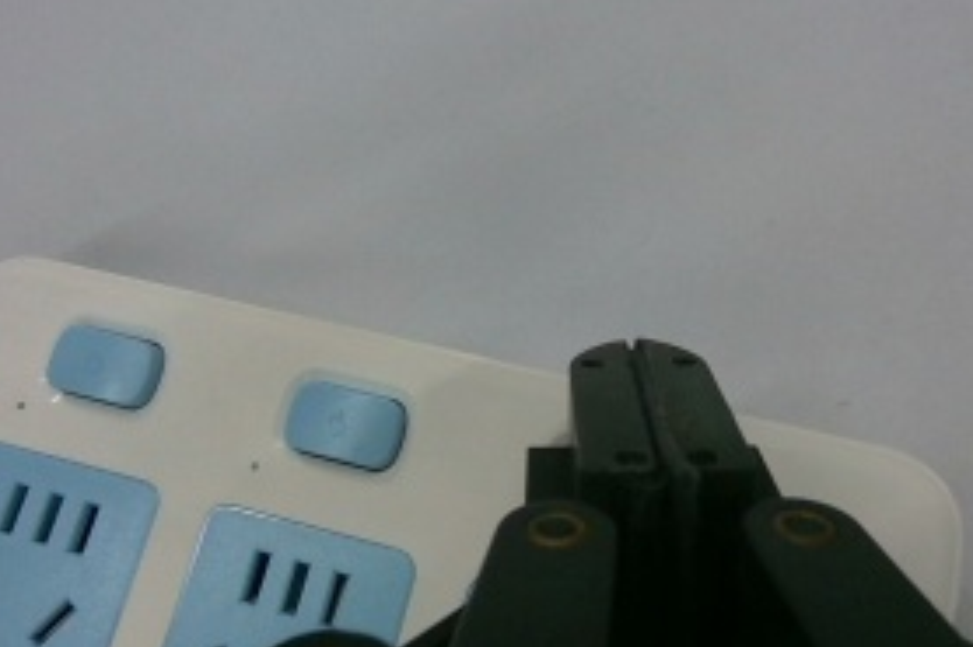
After a horizontal flip (left swapped with right), which half of the image would the blue switch at pixel column 103, row 368 be in, right or left?
(A) right
(B) left
A
Suppose the image is a map with north at the bottom. Is the blue switch at pixel column 103, row 368 north of the power strip at pixel column 197, row 477?
(A) no
(B) yes
A
To move the power strip at pixel column 197, row 477 farther from the middle of the picture, which way would it have to go, right or left?
(A) left
(B) right
A
Trimming the picture strip by strip from its top, does the blue switch at pixel column 103, row 368 survive longer than the power strip at pixel column 197, row 477?
(A) no
(B) yes
A
